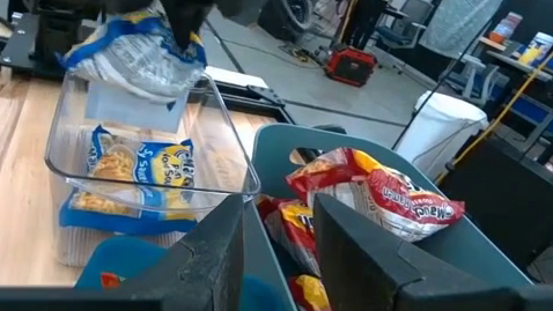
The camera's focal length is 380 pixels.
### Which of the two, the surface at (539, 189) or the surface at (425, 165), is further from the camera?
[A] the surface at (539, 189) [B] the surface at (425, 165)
[B]

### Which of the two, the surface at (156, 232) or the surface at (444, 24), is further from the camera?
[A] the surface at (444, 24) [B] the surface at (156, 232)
[A]

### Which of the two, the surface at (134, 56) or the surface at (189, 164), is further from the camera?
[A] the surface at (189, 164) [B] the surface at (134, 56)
[A]

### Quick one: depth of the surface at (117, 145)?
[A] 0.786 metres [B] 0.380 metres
[B]

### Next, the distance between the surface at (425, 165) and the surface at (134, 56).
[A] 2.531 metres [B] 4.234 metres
[A]

